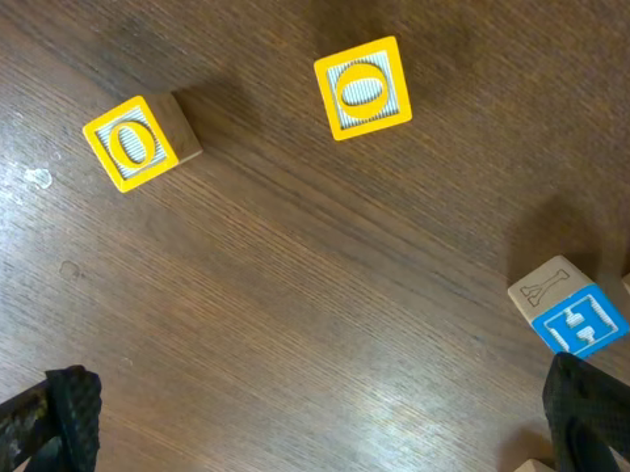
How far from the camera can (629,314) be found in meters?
0.209

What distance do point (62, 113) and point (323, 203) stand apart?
13.1 centimetres

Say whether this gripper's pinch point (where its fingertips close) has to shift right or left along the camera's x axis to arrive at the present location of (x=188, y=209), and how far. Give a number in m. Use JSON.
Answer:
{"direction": "left", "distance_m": 0.060}

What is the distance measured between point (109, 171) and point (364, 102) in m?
0.106

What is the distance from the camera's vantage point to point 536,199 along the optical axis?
19.4 centimetres

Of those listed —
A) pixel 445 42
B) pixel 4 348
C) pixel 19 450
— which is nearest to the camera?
pixel 19 450

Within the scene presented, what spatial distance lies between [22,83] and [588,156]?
0.258m

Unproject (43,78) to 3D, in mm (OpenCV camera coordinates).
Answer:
(-125, -73, 193)

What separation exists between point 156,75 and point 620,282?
237 millimetres

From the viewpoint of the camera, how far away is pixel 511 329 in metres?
0.217

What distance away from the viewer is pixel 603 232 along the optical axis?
19.6cm

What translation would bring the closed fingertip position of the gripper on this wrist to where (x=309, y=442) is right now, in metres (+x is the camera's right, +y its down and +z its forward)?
(-0.001, 0.090, 0.159)

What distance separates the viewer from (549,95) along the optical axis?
0.178m

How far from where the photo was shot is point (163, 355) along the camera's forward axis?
0.242 metres

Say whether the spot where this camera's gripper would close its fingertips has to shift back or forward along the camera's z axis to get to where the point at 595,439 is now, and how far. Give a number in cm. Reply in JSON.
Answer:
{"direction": "back", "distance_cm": 2.1}

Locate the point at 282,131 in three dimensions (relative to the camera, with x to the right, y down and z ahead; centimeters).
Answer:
(-1.5, -4.7, 19.3)

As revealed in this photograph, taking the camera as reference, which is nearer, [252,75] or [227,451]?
[252,75]

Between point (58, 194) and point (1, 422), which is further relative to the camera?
point (58, 194)

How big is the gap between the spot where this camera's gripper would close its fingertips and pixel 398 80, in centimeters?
11.2

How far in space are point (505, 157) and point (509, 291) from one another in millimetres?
65

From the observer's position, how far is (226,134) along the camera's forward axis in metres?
0.195

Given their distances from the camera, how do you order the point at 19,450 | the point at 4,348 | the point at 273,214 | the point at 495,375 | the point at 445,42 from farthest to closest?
the point at 4,348, the point at 495,375, the point at 273,214, the point at 445,42, the point at 19,450

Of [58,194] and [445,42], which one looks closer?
[445,42]

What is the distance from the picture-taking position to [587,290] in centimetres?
17.5

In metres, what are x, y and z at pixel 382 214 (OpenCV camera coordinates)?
(0.032, -0.010, 0.202)

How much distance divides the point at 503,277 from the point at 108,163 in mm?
186

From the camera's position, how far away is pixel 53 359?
250mm
